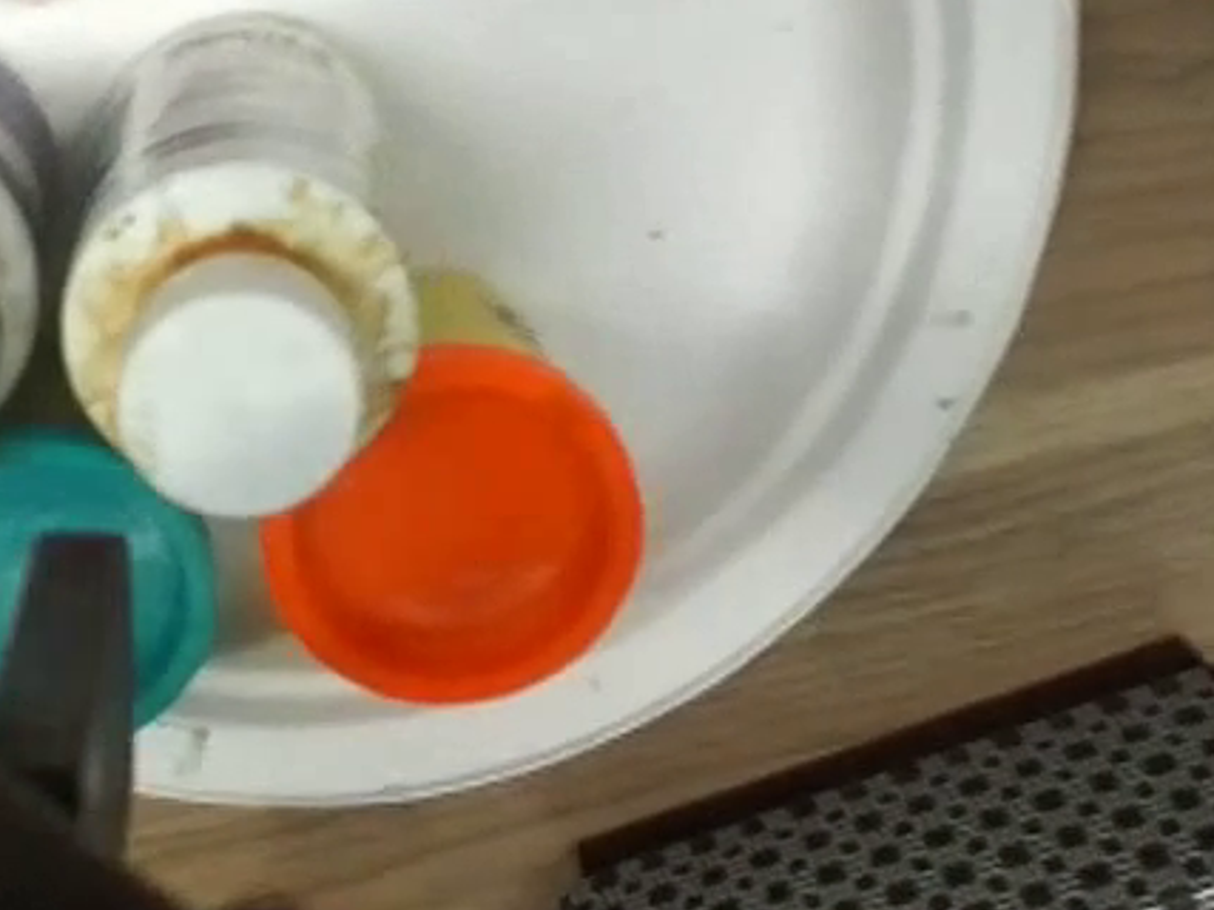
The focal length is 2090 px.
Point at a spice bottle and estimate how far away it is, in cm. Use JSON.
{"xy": [237, 285], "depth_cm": 22.1}
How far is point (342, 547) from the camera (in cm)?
27.7
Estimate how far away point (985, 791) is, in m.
0.331
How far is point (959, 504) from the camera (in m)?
0.338
